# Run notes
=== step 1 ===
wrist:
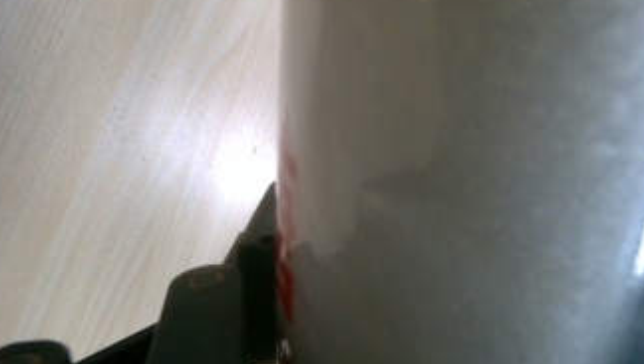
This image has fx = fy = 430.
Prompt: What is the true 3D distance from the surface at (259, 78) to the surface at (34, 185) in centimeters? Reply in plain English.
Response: Roughly 15.6 cm.

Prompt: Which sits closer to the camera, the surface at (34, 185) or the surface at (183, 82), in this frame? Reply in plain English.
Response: It looks like the surface at (34, 185) is nearer.

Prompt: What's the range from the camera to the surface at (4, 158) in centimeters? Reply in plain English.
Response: Depth: 15.5 cm.

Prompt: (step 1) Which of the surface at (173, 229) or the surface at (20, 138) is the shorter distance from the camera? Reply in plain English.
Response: Closer: the surface at (20, 138)

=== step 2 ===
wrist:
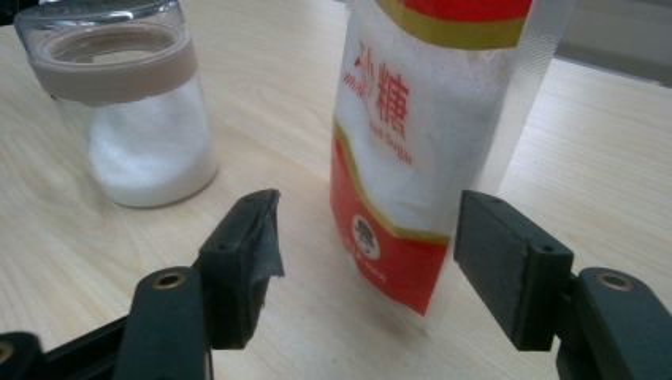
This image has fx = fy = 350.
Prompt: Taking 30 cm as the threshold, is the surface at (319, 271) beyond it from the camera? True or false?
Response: False

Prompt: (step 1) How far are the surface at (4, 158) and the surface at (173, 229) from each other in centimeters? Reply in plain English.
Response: That's roughly 10.9 cm.

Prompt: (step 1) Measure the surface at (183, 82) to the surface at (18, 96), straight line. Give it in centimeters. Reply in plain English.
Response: The distance is about 8.1 cm.

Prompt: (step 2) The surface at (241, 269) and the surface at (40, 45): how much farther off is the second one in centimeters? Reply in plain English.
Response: The surface at (40, 45) is farther by 9.6 cm.

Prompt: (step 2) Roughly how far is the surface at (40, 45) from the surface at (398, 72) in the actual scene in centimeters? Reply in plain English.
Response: Looks like 17.6 cm.

